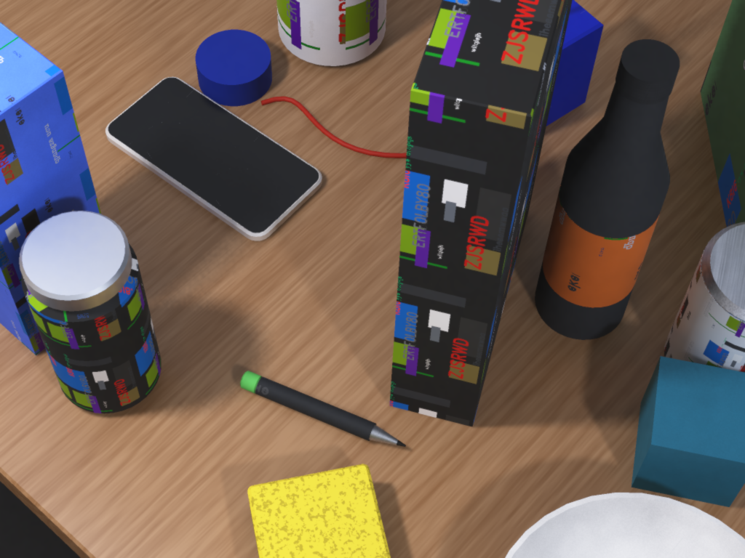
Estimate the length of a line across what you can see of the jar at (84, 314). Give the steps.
True span ≈ 6.3 cm
Endpoints: (39, 332), (144, 291)
Apparent span = √((144 - 39)² + (332 - 291)²) = 113 px
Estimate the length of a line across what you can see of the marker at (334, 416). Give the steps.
True span ≈ 11.1 cm
Endpoints: (241, 377), (405, 446)
Apparent span = √((405 - 241)² + (446 - 377)²) = 178 px
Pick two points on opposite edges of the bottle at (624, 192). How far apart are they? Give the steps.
True span ≈ 5.8 cm
Endpoints: (564, 172), (661, 205)
Apparent span = √((661 - 564)² + (205 - 172)²) = 102 px
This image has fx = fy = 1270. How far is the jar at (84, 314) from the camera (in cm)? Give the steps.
Depth = focal length · true span / apparent span = 1270 · 6.3 / 113 = 70.8 cm
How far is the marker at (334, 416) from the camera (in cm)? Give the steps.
Depth = focal length · true span / apparent span = 1270 · 11.1 / 178 = 79.2 cm
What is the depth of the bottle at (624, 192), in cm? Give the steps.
Depth = focal length · true span / apparent span = 1270 · 5.8 / 102 = 72.2 cm
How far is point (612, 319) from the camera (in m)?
0.814
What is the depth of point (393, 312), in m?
0.835
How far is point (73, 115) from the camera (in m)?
0.695
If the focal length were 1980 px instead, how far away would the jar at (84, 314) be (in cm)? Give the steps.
Depth = focal length · true span / apparent span = 1980 · 6.3 / 113 = 110.4 cm
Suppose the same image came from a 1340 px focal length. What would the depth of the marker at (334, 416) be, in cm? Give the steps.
Depth = focal length · true span / apparent span = 1340 · 11.1 / 178 = 83.6 cm
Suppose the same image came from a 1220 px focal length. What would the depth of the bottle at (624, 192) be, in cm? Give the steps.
Depth = focal length · true span / apparent span = 1220 · 5.8 / 102 = 69.4 cm
